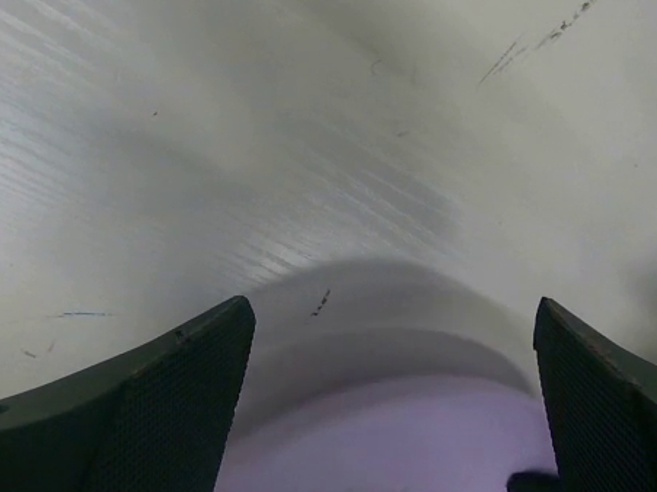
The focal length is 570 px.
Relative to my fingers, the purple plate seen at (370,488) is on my left.
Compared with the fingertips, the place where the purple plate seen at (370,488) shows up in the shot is lower.
